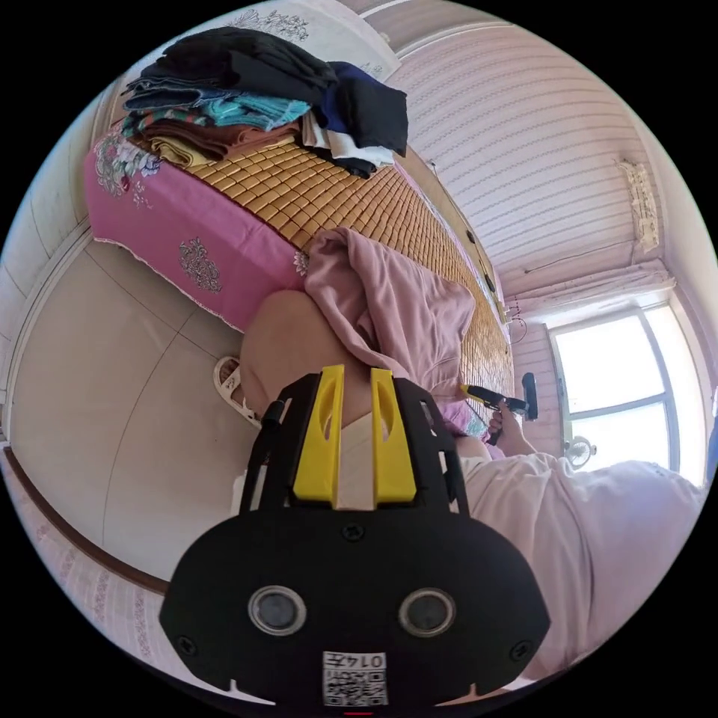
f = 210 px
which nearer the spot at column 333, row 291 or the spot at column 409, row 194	the spot at column 333, row 291
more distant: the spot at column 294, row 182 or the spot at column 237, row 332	the spot at column 237, row 332
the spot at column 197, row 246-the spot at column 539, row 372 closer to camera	the spot at column 197, row 246
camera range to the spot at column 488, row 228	205.7 centimeters
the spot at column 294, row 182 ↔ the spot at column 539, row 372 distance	305.9 centimeters
